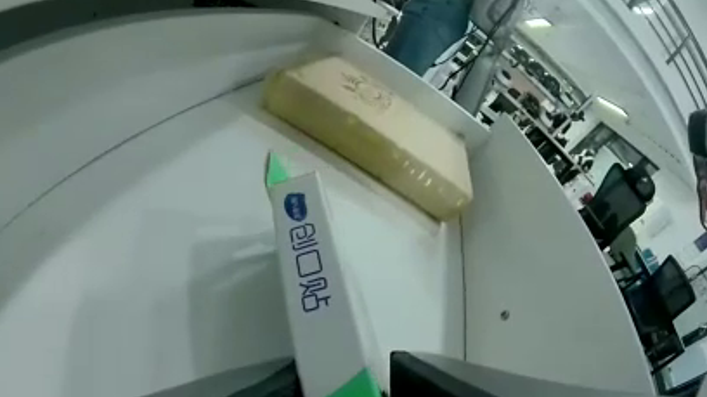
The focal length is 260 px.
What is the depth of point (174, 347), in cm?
10.4
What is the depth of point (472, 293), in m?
0.210
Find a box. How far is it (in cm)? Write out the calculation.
Position in the image: (311, 297)
Edge pixels: (290, 324), (352, 309)
Apparent size = √((352 − 290)² + (324 − 309)²) = 64 px
True size ≈ 2.2 cm
Depth = focal length × true size / apparent size = 260 × 2.2 / 64 = 8.9 cm
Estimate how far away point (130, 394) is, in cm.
8.4
